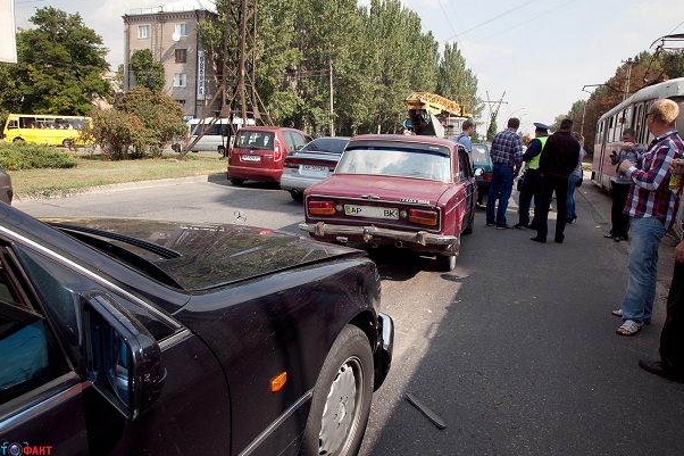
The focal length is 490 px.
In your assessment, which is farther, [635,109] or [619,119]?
[619,119]

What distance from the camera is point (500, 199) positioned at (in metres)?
9.46

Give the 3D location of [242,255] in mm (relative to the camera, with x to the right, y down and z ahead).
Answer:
(-453, 124, 2249)

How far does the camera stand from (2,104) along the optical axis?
46.0 m

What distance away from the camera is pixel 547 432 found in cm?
291

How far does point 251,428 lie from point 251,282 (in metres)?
0.51

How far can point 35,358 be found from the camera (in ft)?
4.04

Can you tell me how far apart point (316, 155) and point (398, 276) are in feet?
20.2

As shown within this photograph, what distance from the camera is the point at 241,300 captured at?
173cm

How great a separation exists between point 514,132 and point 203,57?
4617 centimetres

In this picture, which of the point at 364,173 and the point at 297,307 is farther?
the point at 364,173

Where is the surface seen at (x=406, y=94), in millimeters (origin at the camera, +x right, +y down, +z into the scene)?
(6791, -14053, 51893)

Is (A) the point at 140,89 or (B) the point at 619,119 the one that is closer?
(B) the point at 619,119

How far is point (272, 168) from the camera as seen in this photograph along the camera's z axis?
13.6m

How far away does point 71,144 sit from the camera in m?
25.8

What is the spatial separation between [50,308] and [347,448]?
1.69m

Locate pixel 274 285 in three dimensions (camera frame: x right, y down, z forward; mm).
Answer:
(-262, 224, 1911)

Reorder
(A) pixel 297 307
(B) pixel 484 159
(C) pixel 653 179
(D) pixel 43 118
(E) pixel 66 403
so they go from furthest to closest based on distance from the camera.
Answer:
(D) pixel 43 118
(B) pixel 484 159
(C) pixel 653 179
(A) pixel 297 307
(E) pixel 66 403

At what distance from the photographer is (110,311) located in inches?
48.2

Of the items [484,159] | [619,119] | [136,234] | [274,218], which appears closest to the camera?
[136,234]

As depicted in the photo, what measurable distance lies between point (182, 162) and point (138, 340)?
19860mm

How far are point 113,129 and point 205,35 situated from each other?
1017 inches

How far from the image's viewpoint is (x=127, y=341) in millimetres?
1163
